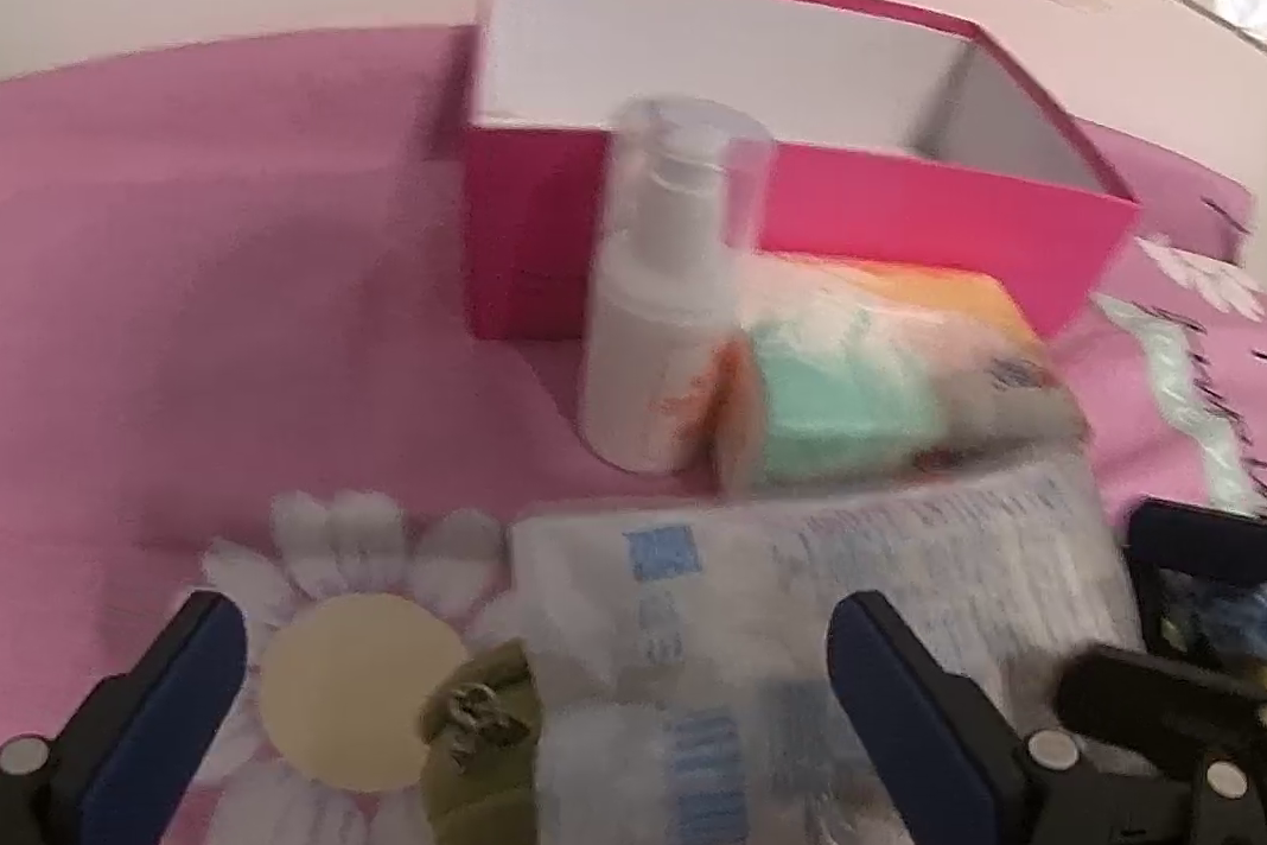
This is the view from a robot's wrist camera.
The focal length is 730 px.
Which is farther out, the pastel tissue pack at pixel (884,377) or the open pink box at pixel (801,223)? the open pink box
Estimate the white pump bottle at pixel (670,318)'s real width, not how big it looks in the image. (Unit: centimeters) 4 cm
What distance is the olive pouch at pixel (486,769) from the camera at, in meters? 0.12 m
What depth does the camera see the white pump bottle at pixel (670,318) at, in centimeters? 19 cm
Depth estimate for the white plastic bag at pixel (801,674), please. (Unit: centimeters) 12 cm
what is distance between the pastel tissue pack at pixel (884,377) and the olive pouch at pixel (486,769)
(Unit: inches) 6 in
